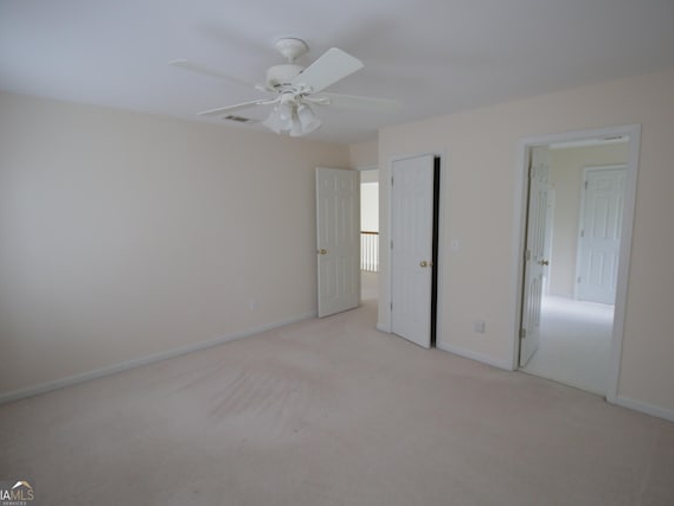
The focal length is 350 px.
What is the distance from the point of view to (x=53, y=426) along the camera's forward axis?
8.07ft

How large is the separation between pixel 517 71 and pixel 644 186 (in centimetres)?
121

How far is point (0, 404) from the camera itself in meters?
2.72

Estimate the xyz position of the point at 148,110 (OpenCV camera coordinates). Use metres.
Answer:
(-1.71, -1.29, 3.18)

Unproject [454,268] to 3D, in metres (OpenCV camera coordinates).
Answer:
(1.19, 0.16, 3.55)

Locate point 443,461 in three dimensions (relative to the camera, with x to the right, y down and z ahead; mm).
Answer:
(633, 1237, 2073)

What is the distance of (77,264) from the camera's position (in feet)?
9.80

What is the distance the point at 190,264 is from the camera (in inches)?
144

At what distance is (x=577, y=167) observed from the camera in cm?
539

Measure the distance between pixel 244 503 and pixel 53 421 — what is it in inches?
67.2

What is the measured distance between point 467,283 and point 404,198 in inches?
44.2

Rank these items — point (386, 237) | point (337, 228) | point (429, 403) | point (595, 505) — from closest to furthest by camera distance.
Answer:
point (595, 505) < point (429, 403) < point (386, 237) < point (337, 228)

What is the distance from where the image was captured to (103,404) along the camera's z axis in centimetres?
272

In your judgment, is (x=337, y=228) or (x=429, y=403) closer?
(x=429, y=403)

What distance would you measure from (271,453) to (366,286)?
15.5ft

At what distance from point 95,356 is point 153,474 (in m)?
1.63

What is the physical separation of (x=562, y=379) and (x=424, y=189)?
213 cm

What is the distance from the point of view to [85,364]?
3098 millimetres

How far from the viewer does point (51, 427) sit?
2.44 m

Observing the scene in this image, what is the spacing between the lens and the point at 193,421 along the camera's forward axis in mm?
2498

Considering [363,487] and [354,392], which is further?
[354,392]

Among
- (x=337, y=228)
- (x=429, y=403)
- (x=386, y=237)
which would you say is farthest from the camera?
(x=337, y=228)

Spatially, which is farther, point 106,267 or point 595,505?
point 106,267
